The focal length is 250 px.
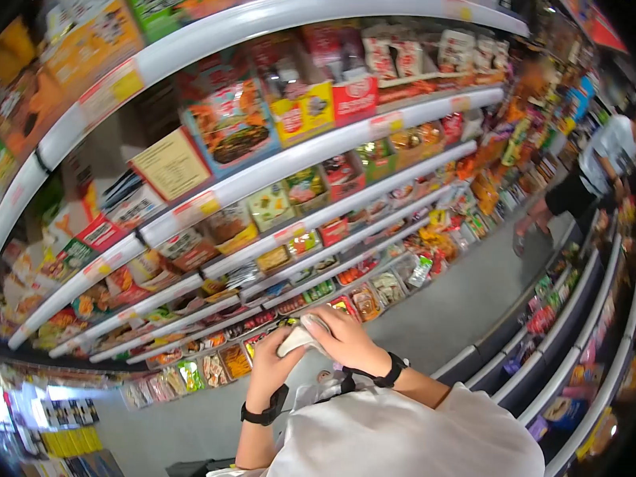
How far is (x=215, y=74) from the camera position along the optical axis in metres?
0.246

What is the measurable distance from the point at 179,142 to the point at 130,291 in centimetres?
41.0

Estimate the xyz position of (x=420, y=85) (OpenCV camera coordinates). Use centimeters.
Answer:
(18.3, -26.8, 34.1)

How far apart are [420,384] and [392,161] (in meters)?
0.458

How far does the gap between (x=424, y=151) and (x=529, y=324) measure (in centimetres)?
111.1

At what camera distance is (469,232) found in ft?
4.473

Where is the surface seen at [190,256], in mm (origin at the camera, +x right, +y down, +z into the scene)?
(-271, 38, 469)

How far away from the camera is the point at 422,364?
1158 mm

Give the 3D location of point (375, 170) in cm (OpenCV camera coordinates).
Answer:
(13.1, -15.3, 52.3)

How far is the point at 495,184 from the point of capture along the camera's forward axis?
1.368 m

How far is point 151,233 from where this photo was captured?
31.9cm

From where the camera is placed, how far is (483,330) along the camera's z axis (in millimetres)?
1223

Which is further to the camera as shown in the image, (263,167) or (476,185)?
(476,185)

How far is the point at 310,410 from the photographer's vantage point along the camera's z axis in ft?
1.104

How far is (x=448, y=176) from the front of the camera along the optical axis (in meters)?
0.789

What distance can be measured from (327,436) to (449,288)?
1327 mm

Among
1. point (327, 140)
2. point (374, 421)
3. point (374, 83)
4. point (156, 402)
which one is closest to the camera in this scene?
point (374, 421)

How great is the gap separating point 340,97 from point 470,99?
346 millimetres

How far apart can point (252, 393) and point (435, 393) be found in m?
0.292

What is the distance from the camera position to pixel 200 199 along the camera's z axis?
1.074ft

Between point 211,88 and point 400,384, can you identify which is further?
point 400,384

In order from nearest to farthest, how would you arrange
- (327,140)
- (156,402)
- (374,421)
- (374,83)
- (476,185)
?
1. (374,421)
2. (374,83)
3. (327,140)
4. (156,402)
5. (476,185)

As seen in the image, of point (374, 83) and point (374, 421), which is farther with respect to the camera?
point (374, 83)
